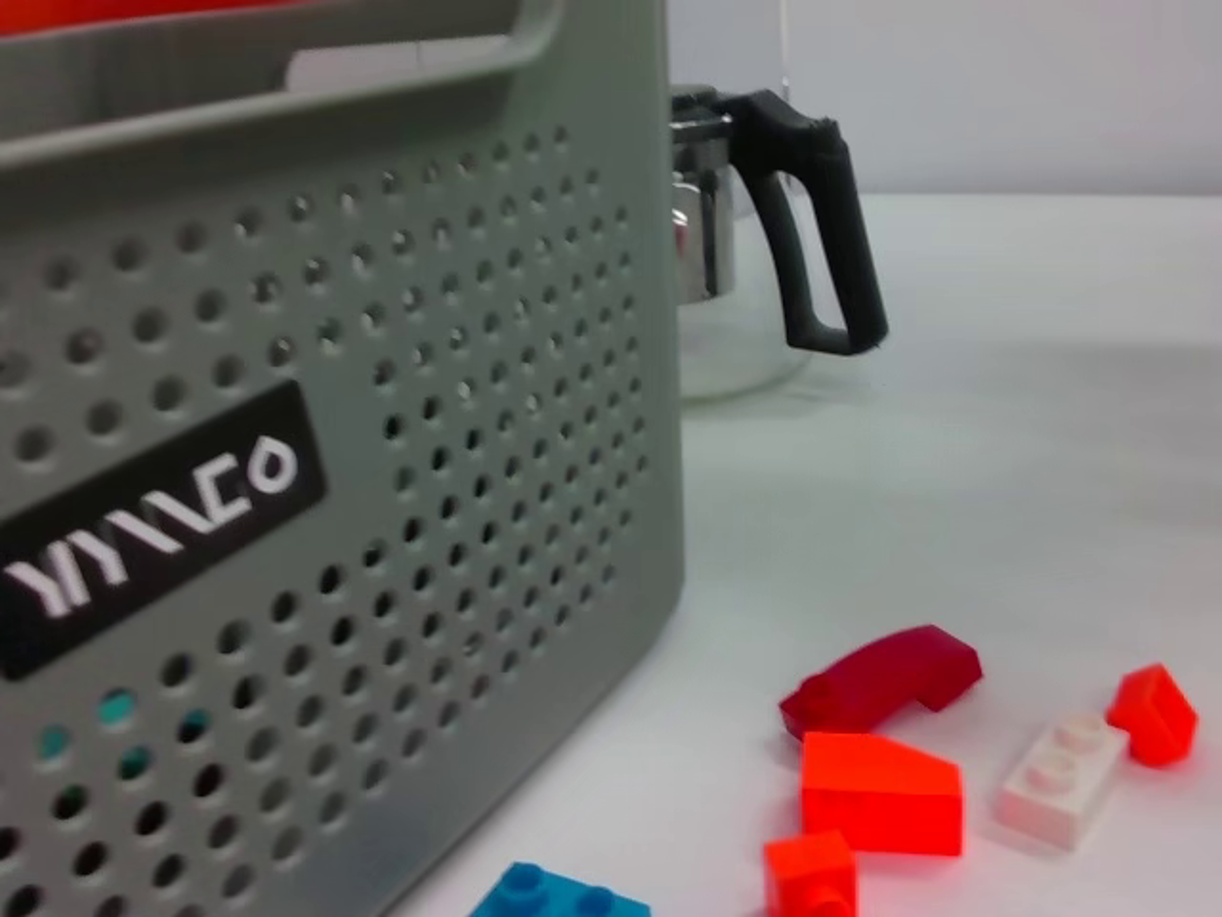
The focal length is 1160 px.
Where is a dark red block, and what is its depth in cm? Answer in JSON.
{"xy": [919, 663], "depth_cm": 28.0}
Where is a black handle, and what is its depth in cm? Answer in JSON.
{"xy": [774, 142], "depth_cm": 44.4}
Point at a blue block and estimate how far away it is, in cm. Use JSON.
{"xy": [537, 887], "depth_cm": 22.7}
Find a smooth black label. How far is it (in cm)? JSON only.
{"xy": [121, 539], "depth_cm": 16.6}
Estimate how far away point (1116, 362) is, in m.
0.484
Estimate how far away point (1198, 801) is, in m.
0.244
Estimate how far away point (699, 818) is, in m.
0.257
